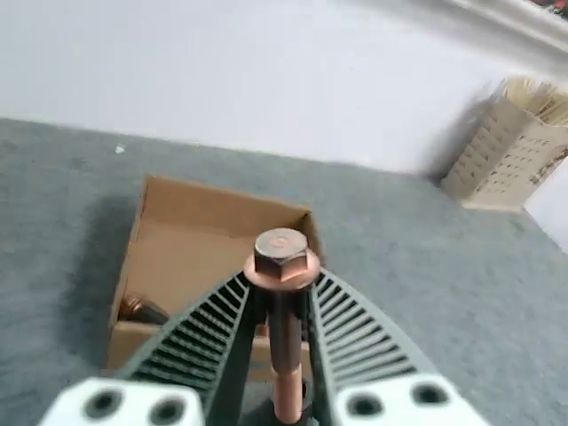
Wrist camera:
The perforated holder at pixel [507, 143] is how far from the camera in millimeters?
592
How far into the scene is pixel [43, 378], counting from the camera in millimeters?
249
Can you tell how far pixel [550, 336] is from the camera in millimeters?
477
How much extra distance from the camera does pixel [500, 153] have compared with pixel [357, 224] in millimeters?
90
What's the camera depth reading for the pale wall at pixel [267, 80] in millimeters?
474
